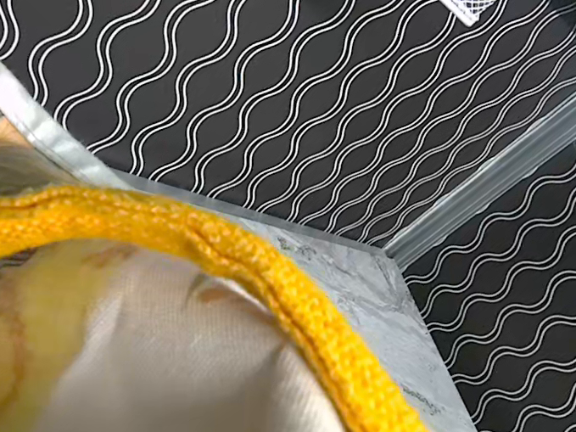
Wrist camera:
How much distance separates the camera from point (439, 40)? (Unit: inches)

24.3 inches

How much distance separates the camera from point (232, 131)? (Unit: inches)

23.6 inches

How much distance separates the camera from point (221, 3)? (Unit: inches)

19.1 inches

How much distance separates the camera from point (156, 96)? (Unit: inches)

20.8 inches

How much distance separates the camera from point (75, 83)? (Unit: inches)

19.1 inches

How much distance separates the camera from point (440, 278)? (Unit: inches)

34.8 inches

